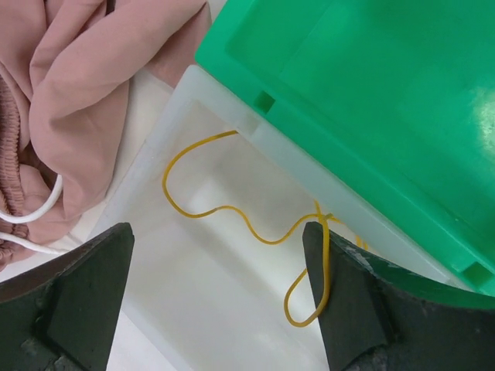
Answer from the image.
Would someone who claims the white drawstring seen at <29, 218> lies right of the image centre be mistaken?
=> Yes.
If one sentence says the pink fabric garment seen at <67, 52> is not left of centre and another says the pink fabric garment seen at <67, 52> is not right of centre, which sentence is correct, the second or the first?
=> The second.
